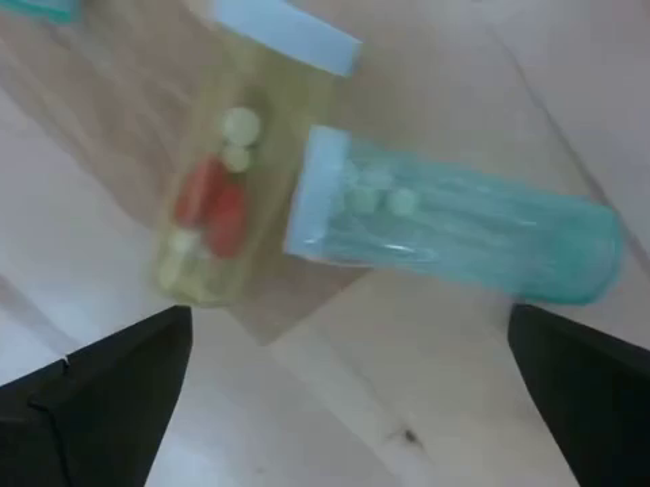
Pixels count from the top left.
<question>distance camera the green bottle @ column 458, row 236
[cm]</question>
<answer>approx. 9.1cm</answer>
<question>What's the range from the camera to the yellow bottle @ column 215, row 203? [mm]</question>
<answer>approx. 99mm</answer>
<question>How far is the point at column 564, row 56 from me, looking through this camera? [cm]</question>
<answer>approx. 9.0cm</answer>
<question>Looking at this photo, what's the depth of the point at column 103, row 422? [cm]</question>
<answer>approx. 6.9cm</answer>
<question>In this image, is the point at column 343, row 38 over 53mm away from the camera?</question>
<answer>yes</answer>
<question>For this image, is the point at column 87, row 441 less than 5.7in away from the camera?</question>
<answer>yes</answer>
